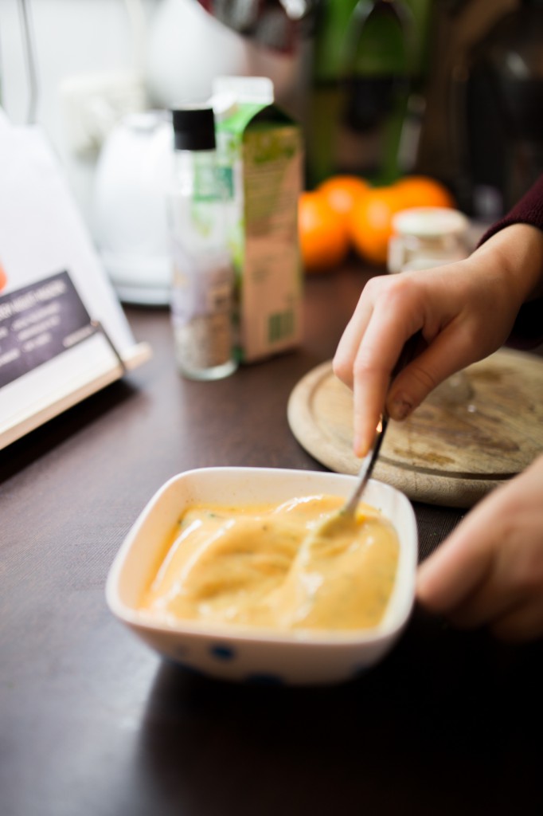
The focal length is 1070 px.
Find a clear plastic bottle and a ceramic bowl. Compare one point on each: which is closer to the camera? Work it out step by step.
Clear plastic bottle: pixel (200, 249), depth ~ 74.8 cm
Ceramic bowl: pixel (245, 641), depth ~ 47.4 cm
Compare the depths: 47.4 < 74.8
Closer to the camera: ceramic bowl
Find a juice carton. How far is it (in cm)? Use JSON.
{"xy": [262, 213], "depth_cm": 75.9}
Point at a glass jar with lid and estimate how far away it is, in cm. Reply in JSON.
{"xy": [427, 238], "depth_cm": 87.2}
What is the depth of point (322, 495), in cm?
57.0
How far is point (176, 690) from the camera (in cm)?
51.4
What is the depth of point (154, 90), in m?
0.970
